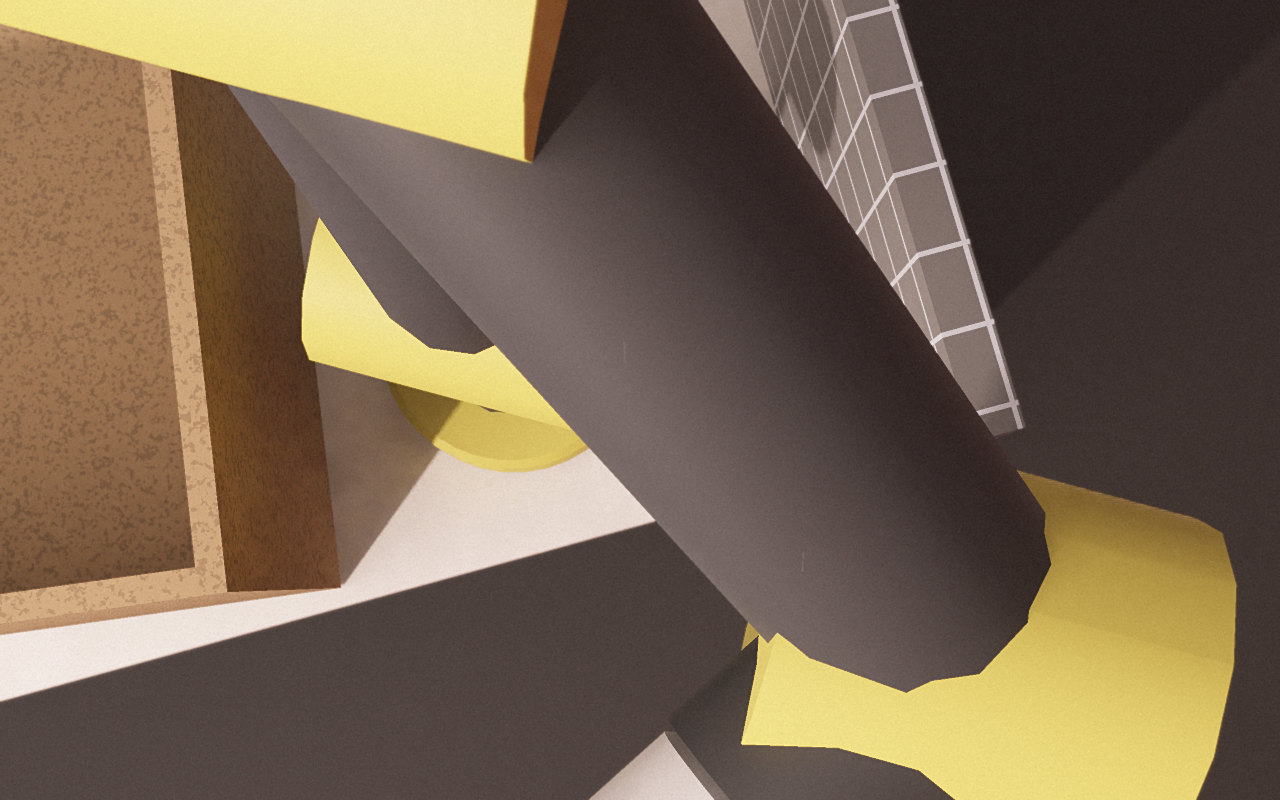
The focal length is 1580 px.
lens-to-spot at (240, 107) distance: 69.6 cm
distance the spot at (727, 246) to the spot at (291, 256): 51.1 cm
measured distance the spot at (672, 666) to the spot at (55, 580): 90.3 cm
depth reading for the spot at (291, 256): 76.7 cm
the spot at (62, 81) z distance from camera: 80.4 cm
